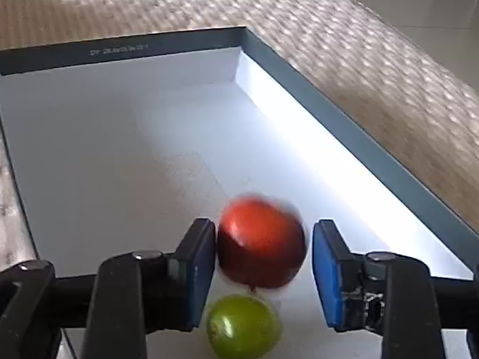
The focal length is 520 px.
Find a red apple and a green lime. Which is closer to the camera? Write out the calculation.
Red apple: at (260, 238), depth ≈ 14.5 cm
Green lime: at (245, 328), depth ≈ 17.6 cm
Compare the depths: 14.5 < 17.6
Answer: red apple
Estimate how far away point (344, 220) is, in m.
0.270
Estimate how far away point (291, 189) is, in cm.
28.4
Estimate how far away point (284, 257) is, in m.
0.145
